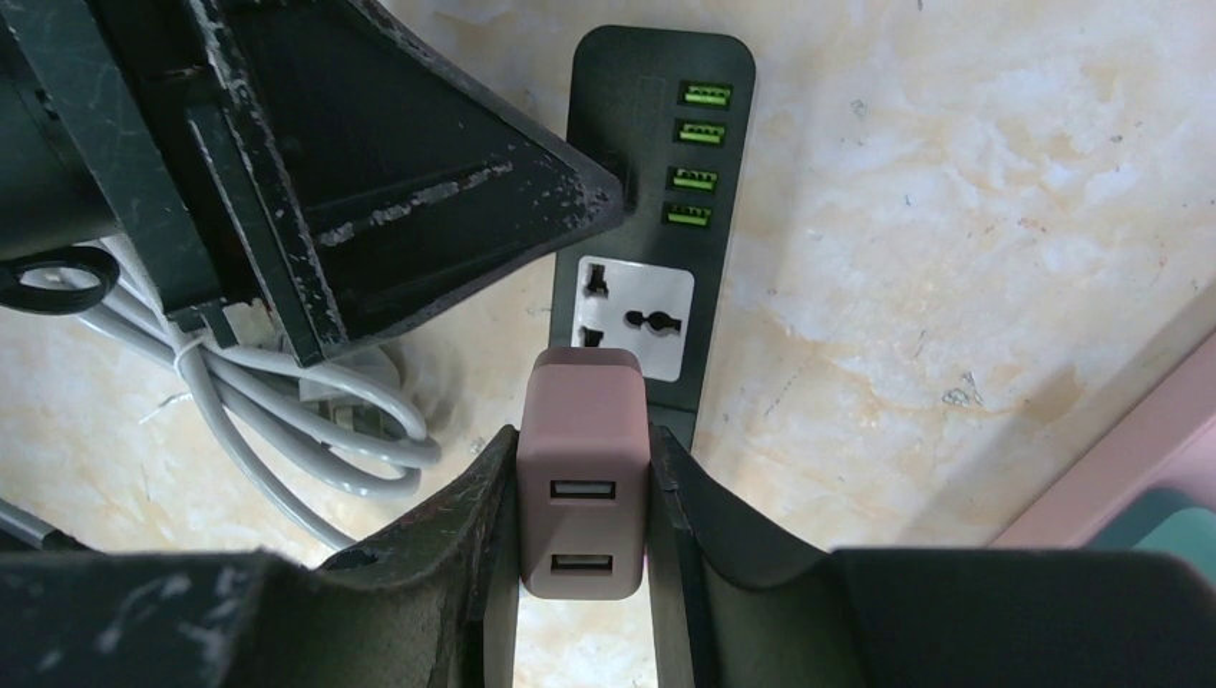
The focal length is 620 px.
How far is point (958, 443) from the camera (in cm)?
20.2
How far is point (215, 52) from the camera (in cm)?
9.3
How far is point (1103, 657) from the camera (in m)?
0.03
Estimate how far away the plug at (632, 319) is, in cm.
18.1
